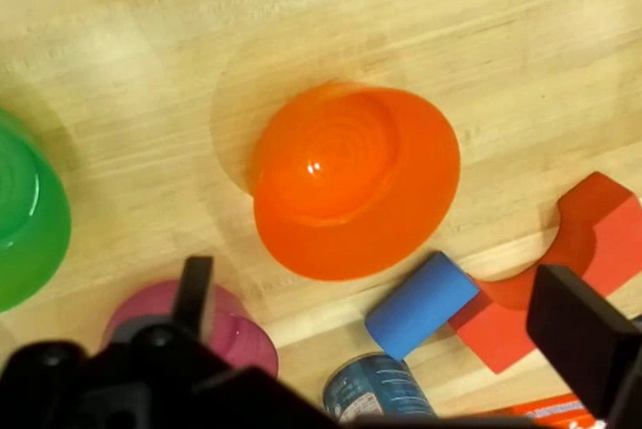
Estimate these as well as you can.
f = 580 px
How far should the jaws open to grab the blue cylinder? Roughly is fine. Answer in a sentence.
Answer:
My estimate is 40 millimeters.
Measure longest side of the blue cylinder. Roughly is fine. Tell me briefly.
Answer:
Around 77 millimeters long.
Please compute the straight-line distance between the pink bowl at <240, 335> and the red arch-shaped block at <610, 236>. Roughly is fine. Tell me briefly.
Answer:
260 millimeters or so.
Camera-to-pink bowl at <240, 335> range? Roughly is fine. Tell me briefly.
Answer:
376 millimeters, roughly.
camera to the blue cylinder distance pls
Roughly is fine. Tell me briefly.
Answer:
Around 393 millimeters.
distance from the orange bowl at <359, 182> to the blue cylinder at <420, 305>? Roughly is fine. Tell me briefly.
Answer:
About 99 millimeters apart.
